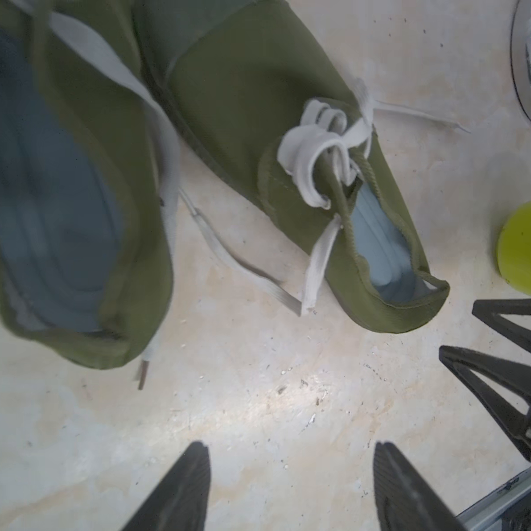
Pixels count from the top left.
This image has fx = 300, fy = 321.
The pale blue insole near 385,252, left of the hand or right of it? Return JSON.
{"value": "right"}

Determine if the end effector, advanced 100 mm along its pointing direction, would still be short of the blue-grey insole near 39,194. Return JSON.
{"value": false}

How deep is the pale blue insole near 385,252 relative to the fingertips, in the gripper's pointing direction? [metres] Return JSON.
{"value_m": 0.137}

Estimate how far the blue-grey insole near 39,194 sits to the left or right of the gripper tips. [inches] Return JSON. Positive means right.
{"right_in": -4.6}

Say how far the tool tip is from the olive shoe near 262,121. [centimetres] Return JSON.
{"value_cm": 14.8}

